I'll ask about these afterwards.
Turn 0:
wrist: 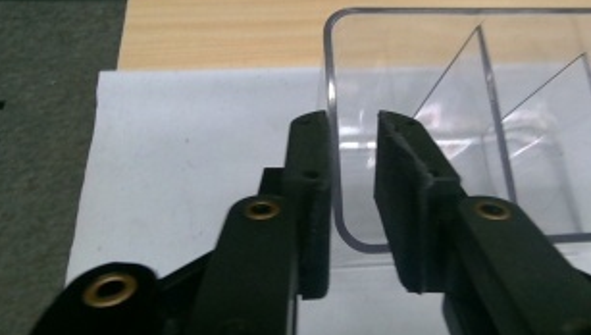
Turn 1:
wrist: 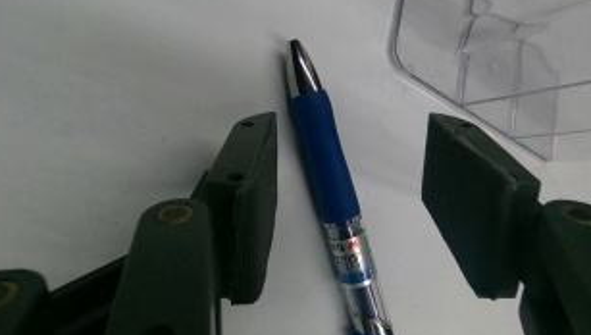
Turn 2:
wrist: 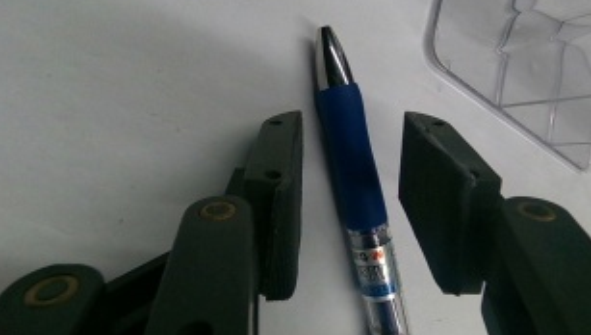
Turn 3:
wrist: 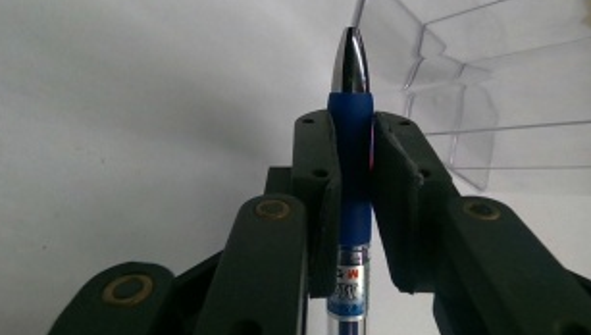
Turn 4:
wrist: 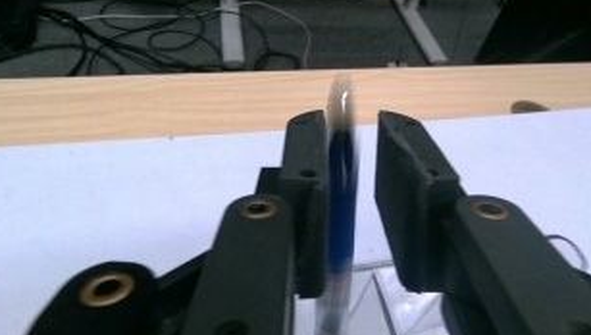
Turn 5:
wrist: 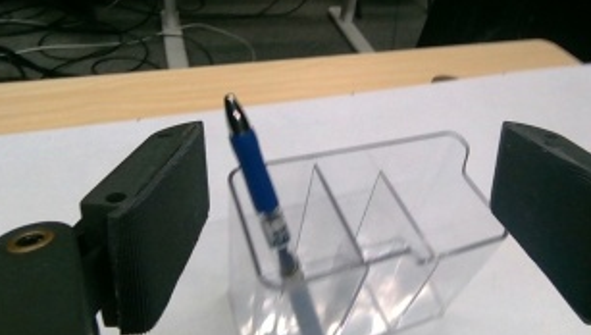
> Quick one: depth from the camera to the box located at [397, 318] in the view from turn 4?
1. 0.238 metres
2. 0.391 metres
1
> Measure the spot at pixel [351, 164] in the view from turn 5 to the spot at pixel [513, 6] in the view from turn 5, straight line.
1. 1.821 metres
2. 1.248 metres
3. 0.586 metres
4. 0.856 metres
2
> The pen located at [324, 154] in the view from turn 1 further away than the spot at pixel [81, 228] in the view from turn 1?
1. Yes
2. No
1
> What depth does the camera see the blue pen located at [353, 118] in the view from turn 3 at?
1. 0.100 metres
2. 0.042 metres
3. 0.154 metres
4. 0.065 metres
1
